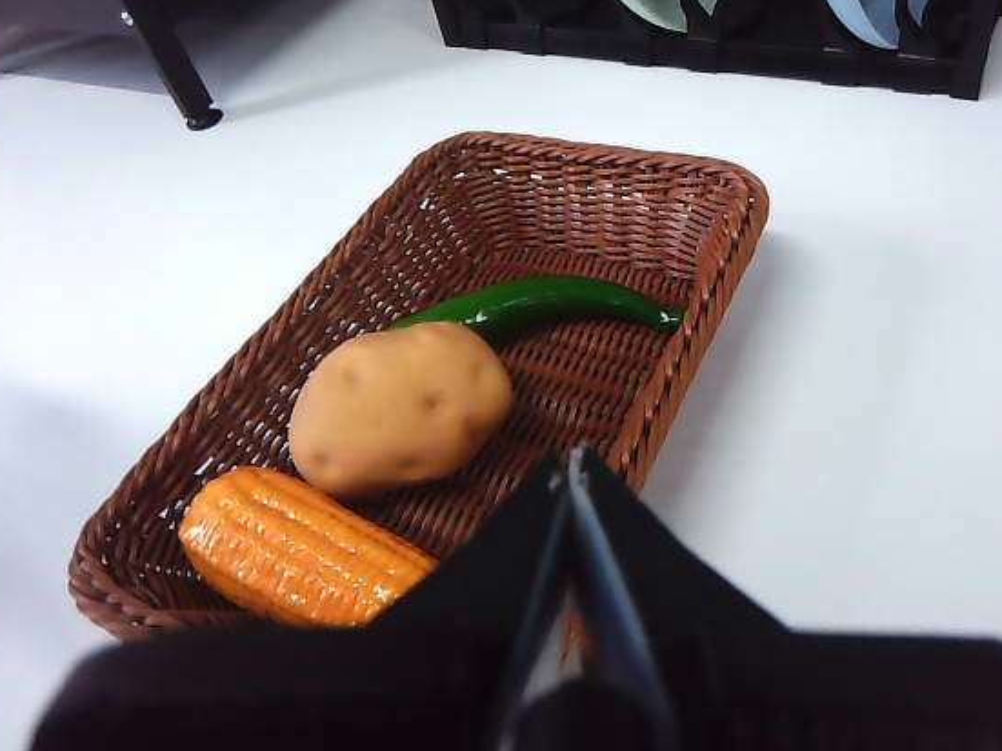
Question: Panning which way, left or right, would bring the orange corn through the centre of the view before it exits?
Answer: Left.

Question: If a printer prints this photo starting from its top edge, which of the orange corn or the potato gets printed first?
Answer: The potato.

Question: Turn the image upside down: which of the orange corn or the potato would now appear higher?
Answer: The orange corn.

